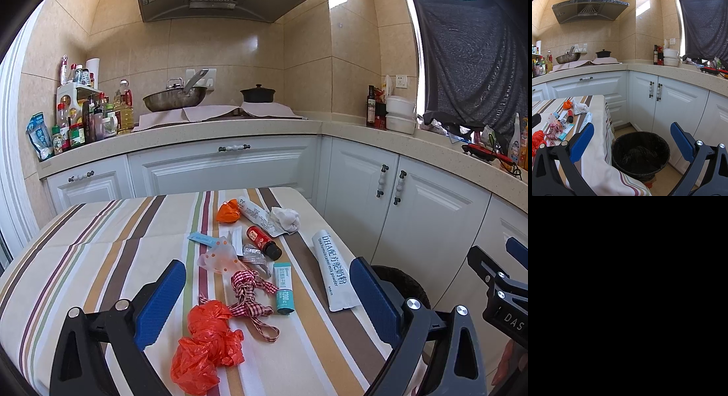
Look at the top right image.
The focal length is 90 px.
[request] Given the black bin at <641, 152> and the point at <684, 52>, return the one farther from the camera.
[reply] The point at <684, 52>.
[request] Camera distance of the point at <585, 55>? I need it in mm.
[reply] 1091 mm.
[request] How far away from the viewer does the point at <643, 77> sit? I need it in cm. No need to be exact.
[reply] 71 cm.
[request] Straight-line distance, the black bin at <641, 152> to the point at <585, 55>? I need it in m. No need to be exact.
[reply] 1.30 m.
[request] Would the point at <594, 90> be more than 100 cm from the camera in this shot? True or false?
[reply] False.
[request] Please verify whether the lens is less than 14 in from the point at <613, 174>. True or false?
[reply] True.
